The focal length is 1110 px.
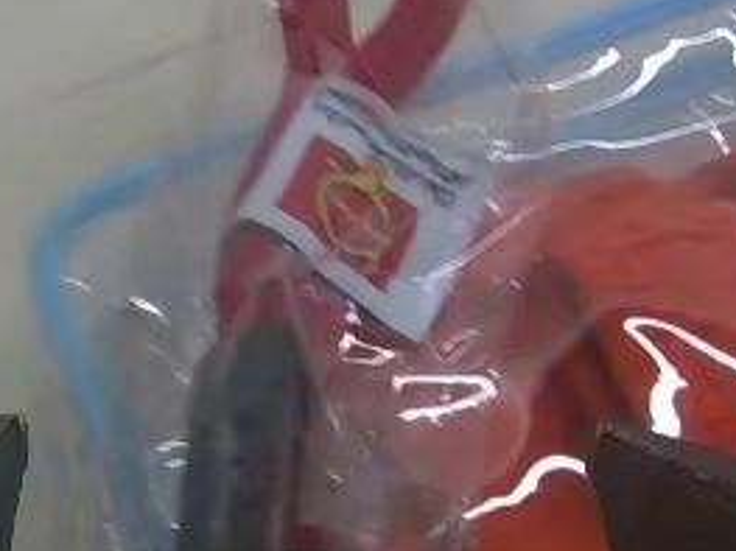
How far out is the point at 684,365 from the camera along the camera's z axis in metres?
0.14

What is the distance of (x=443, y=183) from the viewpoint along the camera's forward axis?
147 mm

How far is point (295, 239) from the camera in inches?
5.36

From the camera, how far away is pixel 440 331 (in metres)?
0.14

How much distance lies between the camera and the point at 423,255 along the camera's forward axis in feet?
0.47

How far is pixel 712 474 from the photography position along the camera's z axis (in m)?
0.08

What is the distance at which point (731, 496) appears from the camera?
0.08 metres

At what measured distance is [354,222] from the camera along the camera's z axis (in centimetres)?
13.9

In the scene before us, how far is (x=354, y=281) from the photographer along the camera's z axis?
0.447ft
